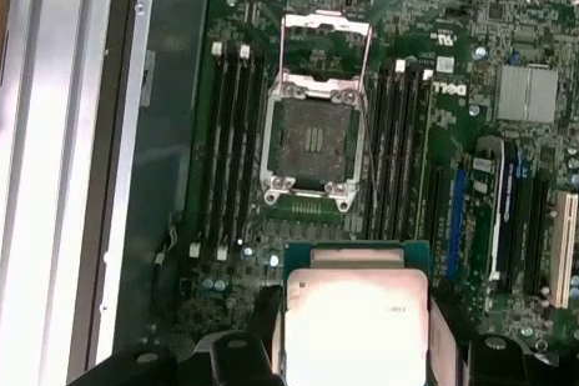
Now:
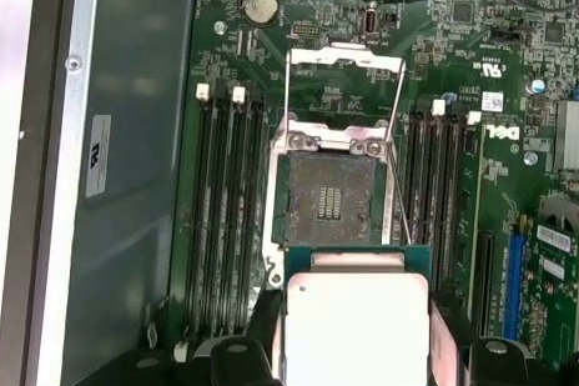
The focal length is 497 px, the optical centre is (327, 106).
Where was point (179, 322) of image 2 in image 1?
[193, 229]
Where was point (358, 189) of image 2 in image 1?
[336, 129]
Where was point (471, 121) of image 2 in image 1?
[425, 77]
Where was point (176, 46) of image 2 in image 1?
[197, 13]
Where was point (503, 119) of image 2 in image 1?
[453, 78]
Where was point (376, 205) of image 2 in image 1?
[350, 143]
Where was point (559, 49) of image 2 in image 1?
[500, 24]
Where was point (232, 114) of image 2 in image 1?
[239, 68]
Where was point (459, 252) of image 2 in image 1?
[413, 180]
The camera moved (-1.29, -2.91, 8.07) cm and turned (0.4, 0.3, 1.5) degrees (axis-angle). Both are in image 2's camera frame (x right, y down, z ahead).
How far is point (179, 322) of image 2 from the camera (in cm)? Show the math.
Match in image 1: (193, 229)
Lens distortion: small
Corrected for the turn = (193, 229) rotated by (-0.4, -0.3, -1.5) degrees = (193, 236)
Parallax in y = 236 − 322 = -86 px
Pixels from centre = 236 − 106 = 130 px
Depth = (focal length × move down − pixels from centre × move ahead) ÷ parallax = (497 × (-2.91) − 130 × 8.07) ÷ (-86) = (-1446.27 − 1049.1) ÷ (-86) = -2495.37 ÷ (-86) = 29.0 cm
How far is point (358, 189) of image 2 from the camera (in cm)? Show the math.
Match in image 1: (336, 129)
Lens distortion: small
Corrected for the turn = (336, 129) rotated by (-0.4, -0.3, -1.5) degrees = (334, 132)
Parallax in y = 132 − 189 = -57 px
Pixels from centre = 132 − 106 = 26 px
Depth = (focal length × move down − pixels from centre × move ahead) ÷ parallax = (497 × (-2.91) − 26 × 8.07) ÷ (-57) = (-1446.27 − 209.82) ÷ (-57) = -1656.09 ÷ (-57) = 29.1 cm
